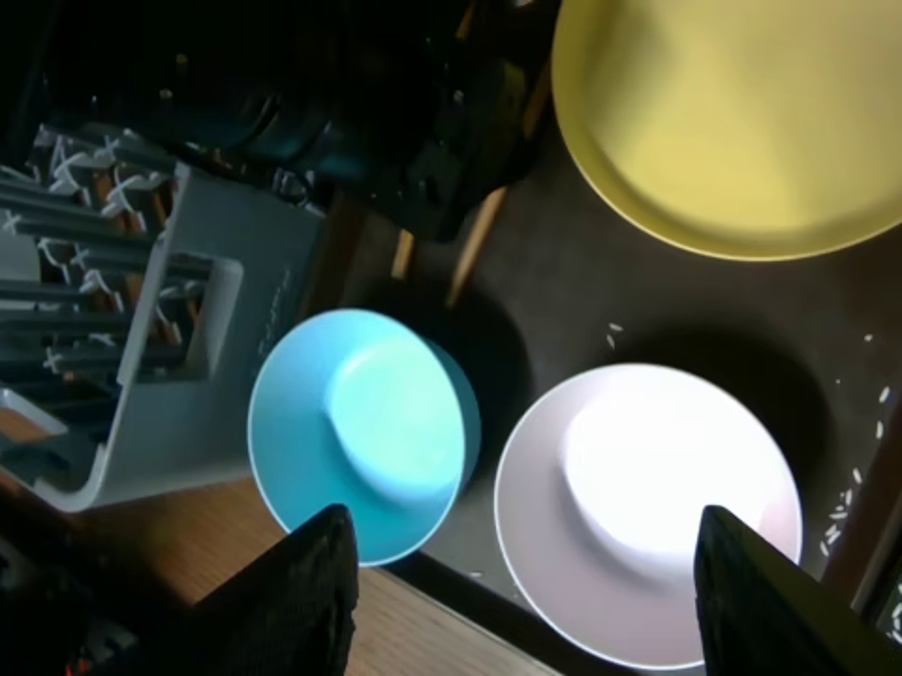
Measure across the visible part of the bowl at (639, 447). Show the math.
Physical size ≈ 12.2 cm
Edges: (539, 614), (741, 405)
Apparent size = √((741 - 539)² + (614 - 405)²) = 291 px
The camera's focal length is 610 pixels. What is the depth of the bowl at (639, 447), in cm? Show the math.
Depth = focal length × physical size / apparent size = 610 × 12.2 / 291 = 25.6 cm
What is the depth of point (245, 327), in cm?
31.0
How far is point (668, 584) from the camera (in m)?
0.266
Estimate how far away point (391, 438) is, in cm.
32.7
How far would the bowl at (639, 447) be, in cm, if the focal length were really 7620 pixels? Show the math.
Depth = focal length × physical size / apparent size = 7620 × 12.2 / 291 = 319.5 cm
